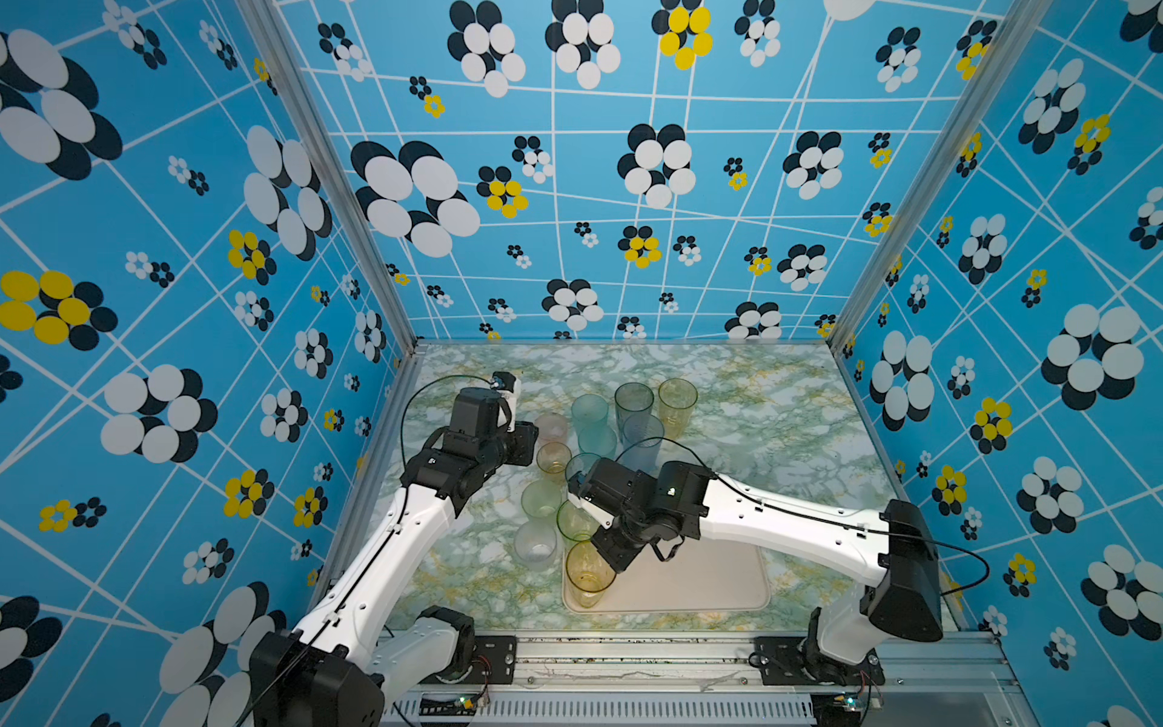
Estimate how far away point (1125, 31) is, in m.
0.578
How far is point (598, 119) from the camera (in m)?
0.841
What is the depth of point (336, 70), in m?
0.772
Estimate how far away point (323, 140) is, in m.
0.837
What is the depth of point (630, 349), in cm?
122.0
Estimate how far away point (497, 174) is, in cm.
92.3
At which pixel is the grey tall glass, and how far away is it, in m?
(640, 397), 0.947 m
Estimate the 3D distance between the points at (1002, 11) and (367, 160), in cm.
112.8
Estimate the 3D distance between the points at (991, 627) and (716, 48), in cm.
110.9
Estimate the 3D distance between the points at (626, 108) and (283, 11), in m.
0.572
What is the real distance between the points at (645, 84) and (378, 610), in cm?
89.5
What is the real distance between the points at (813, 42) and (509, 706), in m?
1.206
